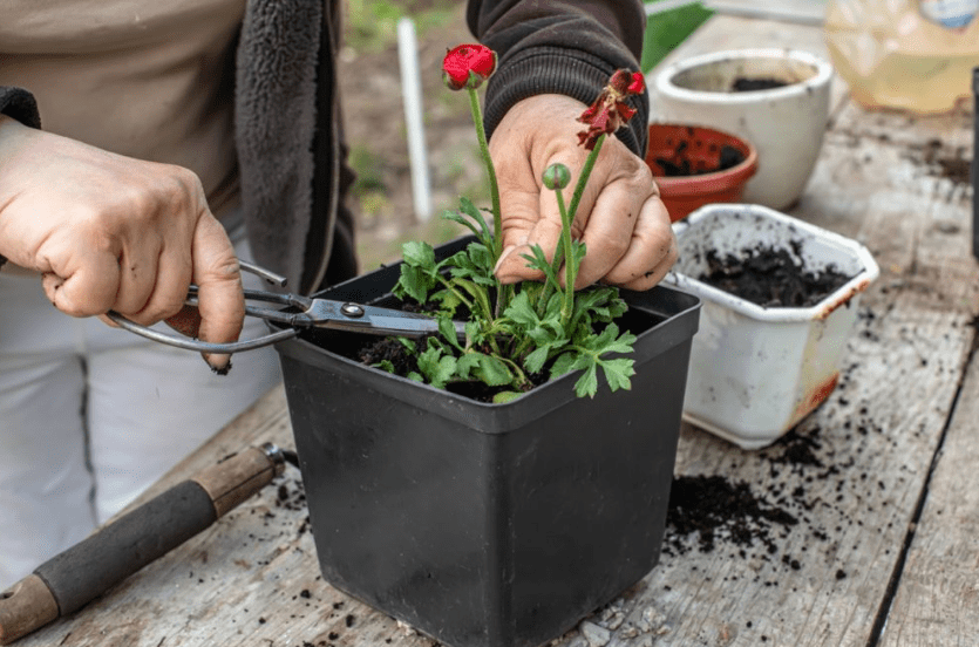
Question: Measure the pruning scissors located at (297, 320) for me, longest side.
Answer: 16.8 cm

